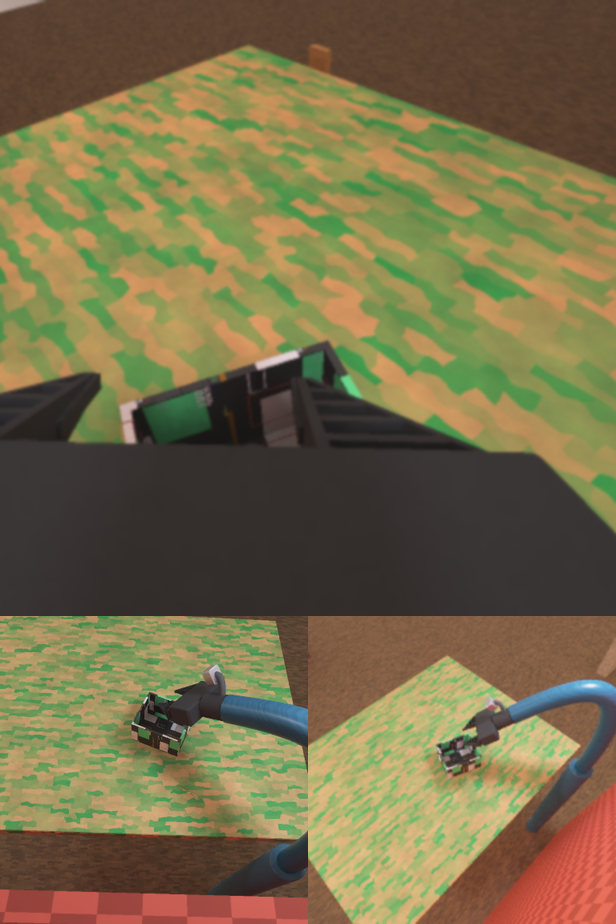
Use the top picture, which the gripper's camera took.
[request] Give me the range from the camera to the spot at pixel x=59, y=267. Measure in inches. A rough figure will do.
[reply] 17 in
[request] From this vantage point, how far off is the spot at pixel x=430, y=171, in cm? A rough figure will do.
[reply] 55 cm
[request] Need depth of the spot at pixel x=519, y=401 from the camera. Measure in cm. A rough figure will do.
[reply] 35 cm
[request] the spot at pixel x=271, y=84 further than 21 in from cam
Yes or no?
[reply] yes
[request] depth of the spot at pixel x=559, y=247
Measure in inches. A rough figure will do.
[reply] 18 in
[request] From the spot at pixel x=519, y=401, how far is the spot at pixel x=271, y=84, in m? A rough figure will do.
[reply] 0.57 m
